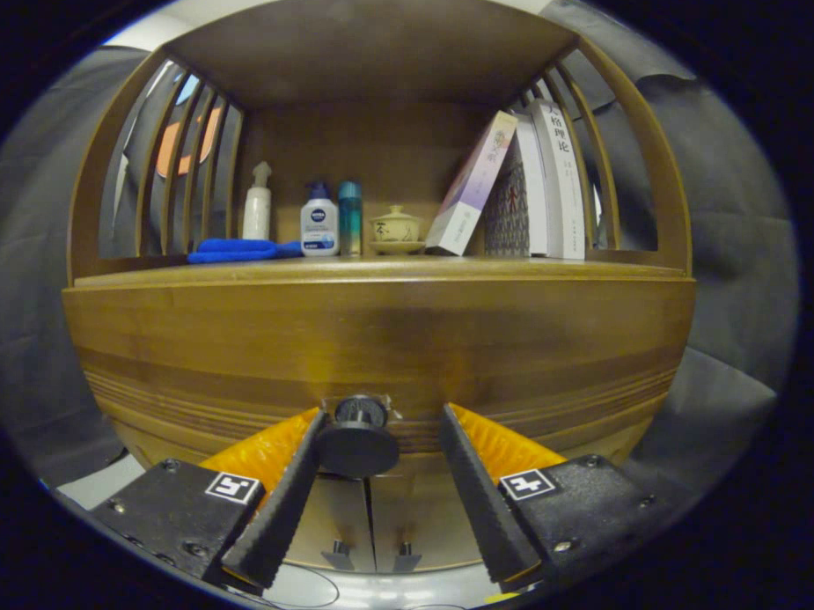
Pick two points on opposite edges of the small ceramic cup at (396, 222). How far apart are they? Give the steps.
Real size ≈ 7.1 cm
Opposite edges: (370, 224), (420, 222)
Size in pixels = √((420 - 370)² + (224 - 222)²) = 50 px
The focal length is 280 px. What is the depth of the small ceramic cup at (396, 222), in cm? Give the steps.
Depth = focal length × real size / size in pixels = 280 × 7.1 / 50 = 39.8 cm
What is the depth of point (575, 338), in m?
0.132
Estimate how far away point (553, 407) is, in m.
0.140
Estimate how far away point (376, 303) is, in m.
0.130
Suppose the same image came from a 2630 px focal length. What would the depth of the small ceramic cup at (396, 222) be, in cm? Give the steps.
Depth = focal length × real size / size in pixels = 2630 × 7.1 / 50 = 373.5 cm
